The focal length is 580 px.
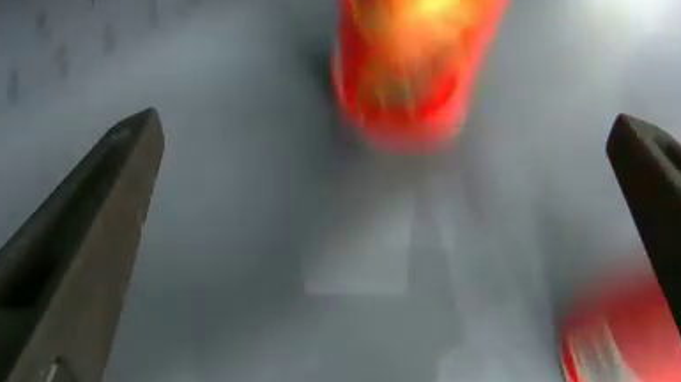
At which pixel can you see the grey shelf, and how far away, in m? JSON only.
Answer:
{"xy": [223, 200], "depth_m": 0.262}

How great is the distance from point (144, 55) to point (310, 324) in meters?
0.169

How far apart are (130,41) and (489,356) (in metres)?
0.237

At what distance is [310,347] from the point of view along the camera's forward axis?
232 millimetres

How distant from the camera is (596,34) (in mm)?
312

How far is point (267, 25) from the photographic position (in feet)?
1.023

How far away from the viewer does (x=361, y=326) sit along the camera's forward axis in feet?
0.773

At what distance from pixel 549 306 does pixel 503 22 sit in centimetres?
16.2

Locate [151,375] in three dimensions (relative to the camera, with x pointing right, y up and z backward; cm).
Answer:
(-7.3, -7.1, -22.6)

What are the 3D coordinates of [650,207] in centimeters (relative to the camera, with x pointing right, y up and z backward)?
(6.0, -0.3, -11.0)

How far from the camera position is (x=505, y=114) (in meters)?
0.285

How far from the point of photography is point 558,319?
0.235 metres

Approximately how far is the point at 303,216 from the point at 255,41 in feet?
0.354

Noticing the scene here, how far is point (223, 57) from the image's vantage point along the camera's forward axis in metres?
0.302

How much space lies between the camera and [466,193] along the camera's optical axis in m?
0.263
